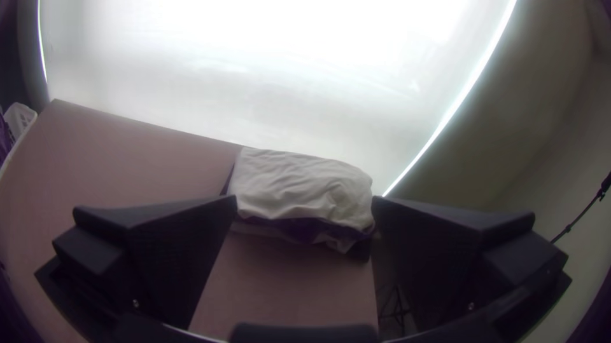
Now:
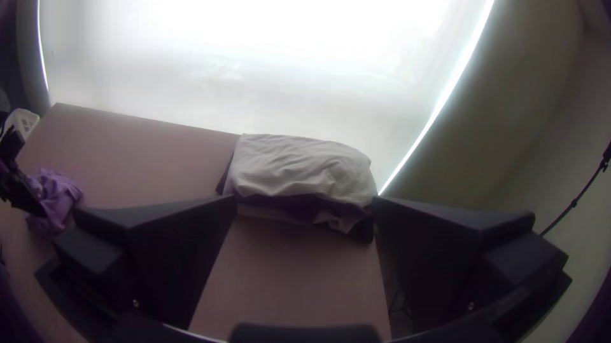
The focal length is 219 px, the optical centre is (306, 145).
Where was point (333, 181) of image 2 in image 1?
[334, 204]
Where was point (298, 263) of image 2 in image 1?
[295, 281]
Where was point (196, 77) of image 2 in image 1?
[197, 82]
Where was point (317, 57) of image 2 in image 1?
[323, 68]
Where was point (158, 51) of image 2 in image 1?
[158, 54]
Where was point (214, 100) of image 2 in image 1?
[214, 106]
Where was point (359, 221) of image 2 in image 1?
[357, 242]
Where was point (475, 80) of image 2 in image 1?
[481, 97]
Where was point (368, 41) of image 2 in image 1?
[377, 53]
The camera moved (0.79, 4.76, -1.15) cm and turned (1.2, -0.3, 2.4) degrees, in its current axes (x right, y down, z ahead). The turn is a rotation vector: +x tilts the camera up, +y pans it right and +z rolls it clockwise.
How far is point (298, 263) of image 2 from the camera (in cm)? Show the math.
Match in image 1: (295, 281)
Lens distortion: too large to triangulate
Depth by eye ≈ 36.3 cm
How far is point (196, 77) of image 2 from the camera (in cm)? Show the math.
Match in image 1: (197, 82)
Lens distortion: too large to triangulate
Depth by eye ≈ 58.7 cm
